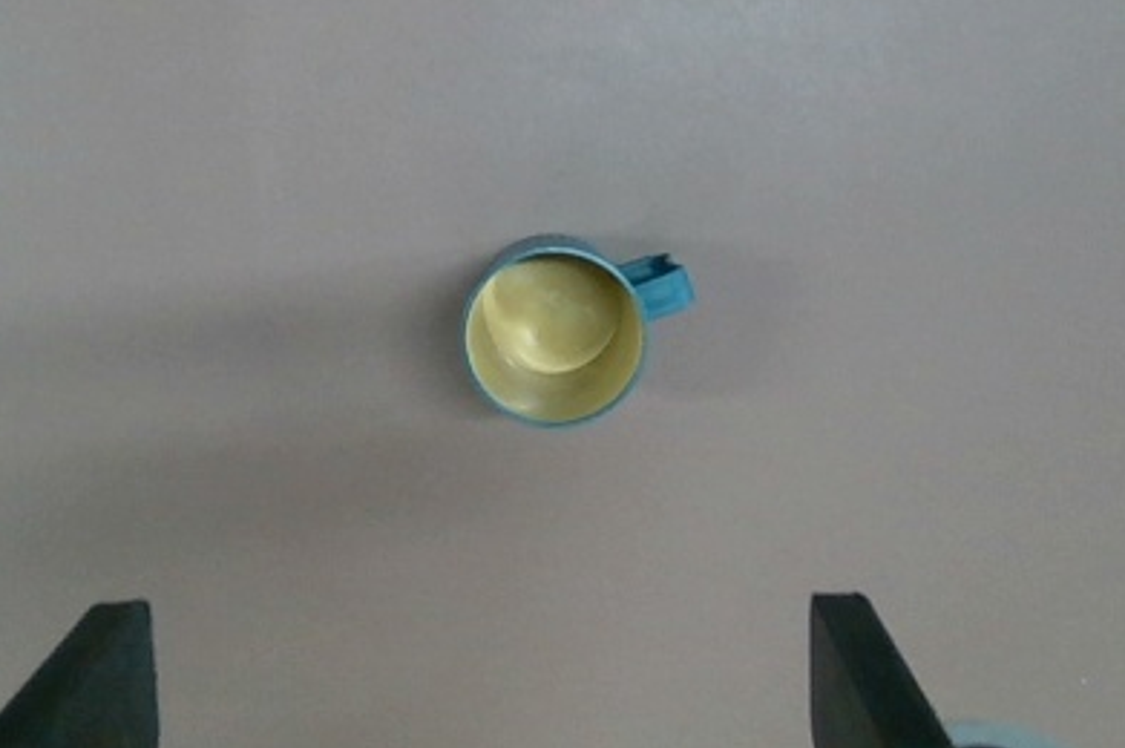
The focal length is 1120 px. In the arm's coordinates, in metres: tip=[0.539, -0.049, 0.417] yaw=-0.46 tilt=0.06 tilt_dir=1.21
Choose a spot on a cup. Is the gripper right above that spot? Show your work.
Cup: at (559, 320)
Where the gripper would land: (534, 282)
Gap right in the picture: about 0.013 m
Gap up in the picture: about -0.020 m
Picture right, in the arm's axes = (cos(yaw), sin(yaw)) = (cos(-0.46), sin(-0.46)) = (0.896, -0.444)
Picture up, in the arm's axes = (-sin(yaw), cos(yaw)) = (0.444, 0.896)
Move = gap right * picture right + gap up * picture up = 0.013 * (0.896, -0.444) + (-0.020) * (0.444, 0.896) = (0.003, -0.024) m
New position = tip + move = (0.539, -0.049) + (0.003, -0.024) = (0.542, -0.073) m
Length of the move = sqrt(0.003^2 + (-0.024)^2) = 0.024 m
Lined up (within 0.02 m)? 0.024 >= 0.02, so no
